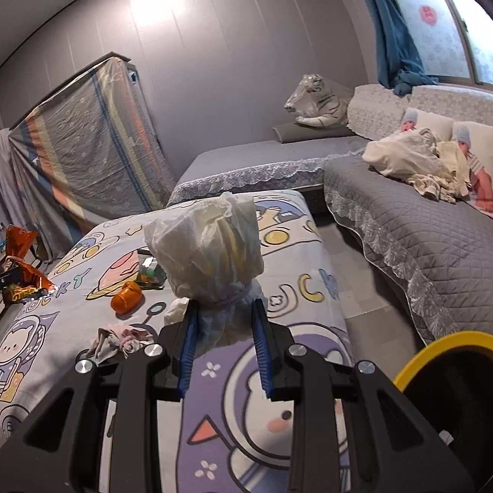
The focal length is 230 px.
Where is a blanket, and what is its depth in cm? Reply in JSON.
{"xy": [412, 156], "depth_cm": 65.7}
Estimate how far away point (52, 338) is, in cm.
31.7
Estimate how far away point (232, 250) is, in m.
0.103
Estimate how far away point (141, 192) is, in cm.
182.3
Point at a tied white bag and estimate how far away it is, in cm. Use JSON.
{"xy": [208, 250], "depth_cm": 9.9}
